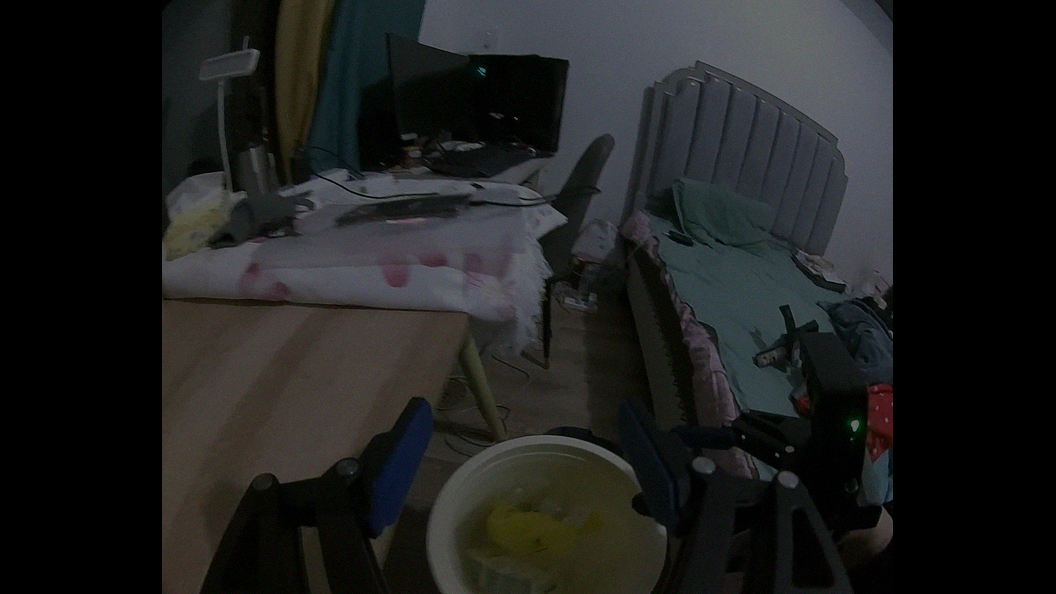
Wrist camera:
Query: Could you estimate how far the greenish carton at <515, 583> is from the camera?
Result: 239 millimeters
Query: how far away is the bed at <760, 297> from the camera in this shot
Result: 975 millimeters
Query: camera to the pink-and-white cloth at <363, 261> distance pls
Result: 268 millimeters
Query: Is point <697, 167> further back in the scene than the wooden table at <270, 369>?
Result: yes
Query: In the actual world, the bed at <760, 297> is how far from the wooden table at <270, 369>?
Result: 1354 millimeters
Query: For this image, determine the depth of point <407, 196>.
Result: 533 millimeters
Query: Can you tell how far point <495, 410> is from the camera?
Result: 798 millimeters
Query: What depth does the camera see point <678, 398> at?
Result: 787 millimeters
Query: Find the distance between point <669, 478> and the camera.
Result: 67 millimeters
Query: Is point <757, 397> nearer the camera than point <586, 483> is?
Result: no
